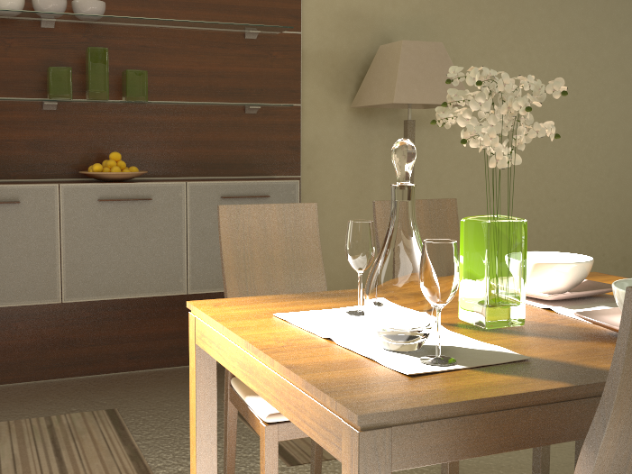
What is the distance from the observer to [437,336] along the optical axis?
5.06ft

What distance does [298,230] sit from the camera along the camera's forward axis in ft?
8.89

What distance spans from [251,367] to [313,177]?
302 centimetres

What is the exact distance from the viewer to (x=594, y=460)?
117 centimetres

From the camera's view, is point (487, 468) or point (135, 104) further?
point (135, 104)

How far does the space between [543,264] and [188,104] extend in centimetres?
243

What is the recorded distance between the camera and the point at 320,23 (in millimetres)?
4573

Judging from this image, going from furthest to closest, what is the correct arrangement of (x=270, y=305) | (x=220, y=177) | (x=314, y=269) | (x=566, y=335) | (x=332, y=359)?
(x=220, y=177) → (x=314, y=269) → (x=270, y=305) → (x=566, y=335) → (x=332, y=359)

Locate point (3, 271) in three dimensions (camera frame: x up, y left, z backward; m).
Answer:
(-0.16, 1.45, -3.63)

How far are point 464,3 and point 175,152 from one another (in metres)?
2.07

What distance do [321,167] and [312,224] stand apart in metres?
1.97

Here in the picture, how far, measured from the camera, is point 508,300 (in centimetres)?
186

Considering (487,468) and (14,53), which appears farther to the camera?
(14,53)

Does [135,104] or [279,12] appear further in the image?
[279,12]

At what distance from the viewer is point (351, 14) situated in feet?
15.2

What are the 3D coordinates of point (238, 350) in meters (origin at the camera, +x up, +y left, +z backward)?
(-0.25, 0.17, -1.79)

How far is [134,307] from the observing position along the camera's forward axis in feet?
14.0

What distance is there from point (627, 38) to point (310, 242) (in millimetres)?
3773

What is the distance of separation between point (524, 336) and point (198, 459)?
3.05ft

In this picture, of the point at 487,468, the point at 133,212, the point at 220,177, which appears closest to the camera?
the point at 487,468

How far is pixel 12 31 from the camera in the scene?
3.85 metres

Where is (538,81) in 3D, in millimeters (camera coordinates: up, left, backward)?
(345, -493, -1793)

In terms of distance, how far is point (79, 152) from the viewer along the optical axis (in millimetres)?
4049
